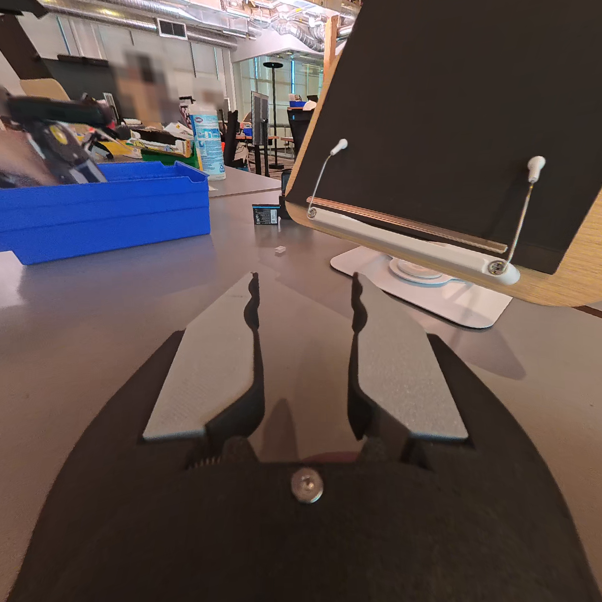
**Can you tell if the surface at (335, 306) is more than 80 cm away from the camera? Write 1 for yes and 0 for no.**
0

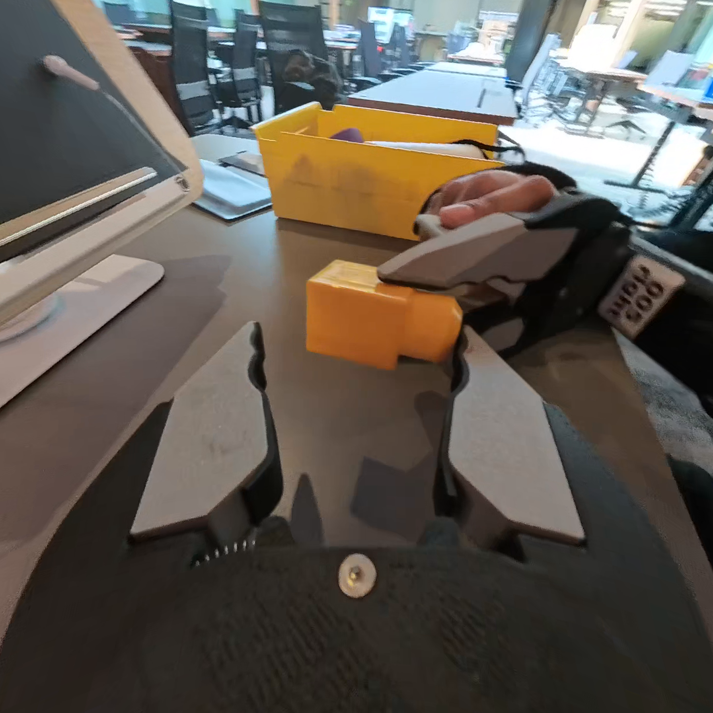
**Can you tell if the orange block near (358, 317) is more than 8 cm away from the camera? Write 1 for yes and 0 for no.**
1

